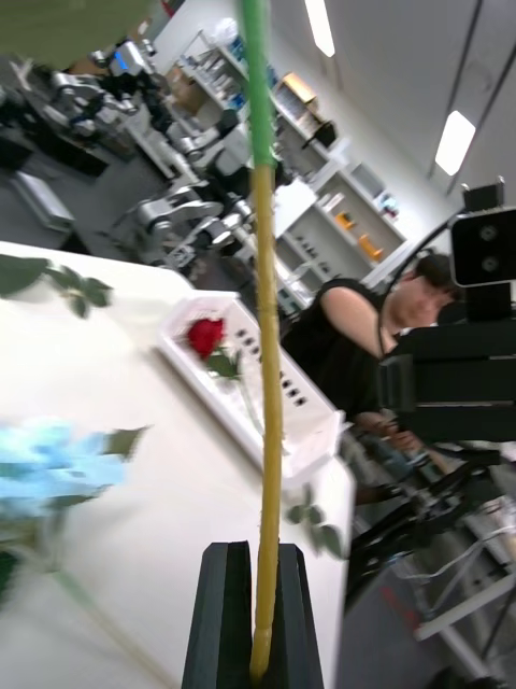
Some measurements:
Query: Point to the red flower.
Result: (208, 336)
